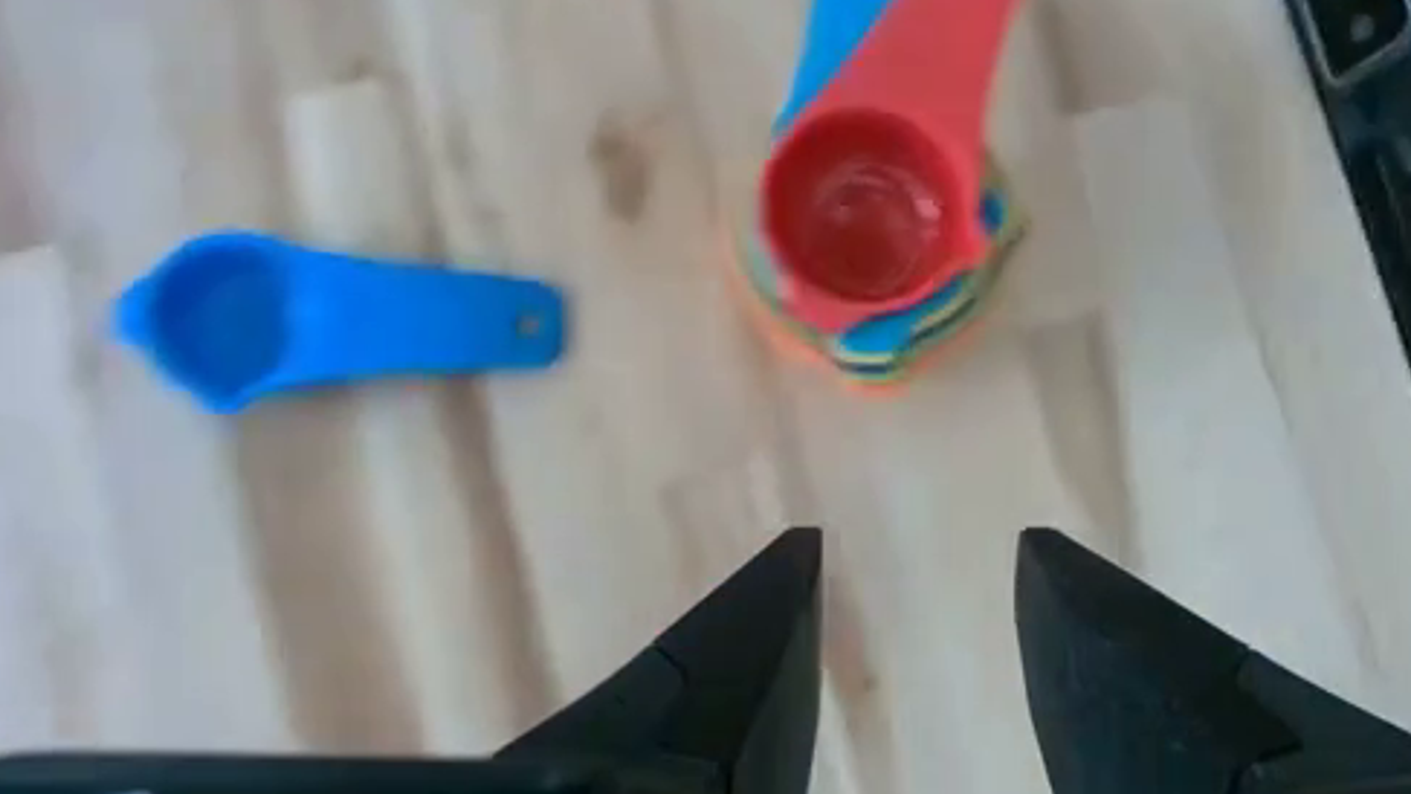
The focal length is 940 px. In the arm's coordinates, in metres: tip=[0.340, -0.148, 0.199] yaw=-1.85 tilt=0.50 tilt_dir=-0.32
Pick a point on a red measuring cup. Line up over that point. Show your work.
Red measuring cup: pixel (876, 233)
Going straight down, the gripper lands at: (867, 563)
Gap right in the image ≈ 0.002 m
Gap up in the image ≈ 0.098 m
Image right, in the arm's axes = (cos(yaw), sin(yaw)) = (cos(-1.85), sin(-1.85)) = (-0.276, -0.961)
Image up, in the arm's axes = (-sin(yaw), cos(yaw)) = (0.961, -0.276)
Move = gap right × image right + gap up × image up = 0.002 × (-0.276, -0.961) + 0.098 × (0.961, -0.276) = (0.094, -0.029) m
New position = tip + move = (0.340, -0.148) + (0.094, -0.029) = (0.434, -0.177) m
Length of the move = √(0.094² + (-0.029)²) = 0.098 m
Lined up to begin with (within 0.02 m)? 0.098 ≥ 0.02, so no
